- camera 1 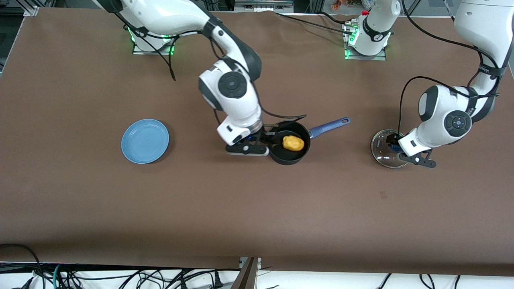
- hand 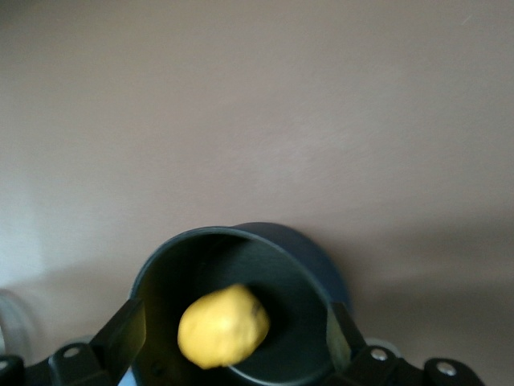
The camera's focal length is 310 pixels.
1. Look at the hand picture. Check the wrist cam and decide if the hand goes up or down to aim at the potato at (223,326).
Down
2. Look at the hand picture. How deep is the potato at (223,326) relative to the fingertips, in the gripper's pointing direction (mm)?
70 mm
